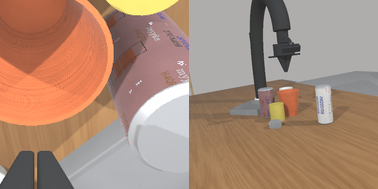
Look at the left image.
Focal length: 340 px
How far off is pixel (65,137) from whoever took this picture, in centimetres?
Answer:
Estimated at 35.1 centimetres.
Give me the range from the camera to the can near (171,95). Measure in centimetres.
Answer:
Roughly 18.2 centimetres from the viewpoint.
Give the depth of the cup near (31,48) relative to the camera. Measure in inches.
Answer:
It's roughly 10.1 inches from the lens.
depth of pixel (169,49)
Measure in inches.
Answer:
The camera is 8.3 inches from pixel (169,49).
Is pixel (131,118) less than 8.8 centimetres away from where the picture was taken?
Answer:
no
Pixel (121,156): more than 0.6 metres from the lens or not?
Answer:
no
